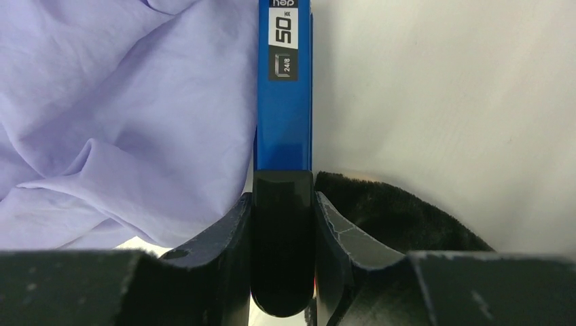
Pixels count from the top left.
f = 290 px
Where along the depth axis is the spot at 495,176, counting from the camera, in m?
Around 0.185 metres.

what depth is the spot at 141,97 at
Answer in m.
It's roughly 0.143 metres from the lens.

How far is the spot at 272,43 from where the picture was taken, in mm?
I'd estimate 128 millimetres.

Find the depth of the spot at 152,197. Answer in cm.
That's 12.3 centimetres.

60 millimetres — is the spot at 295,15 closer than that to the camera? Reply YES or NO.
NO.

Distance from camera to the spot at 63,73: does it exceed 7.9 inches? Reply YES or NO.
NO.

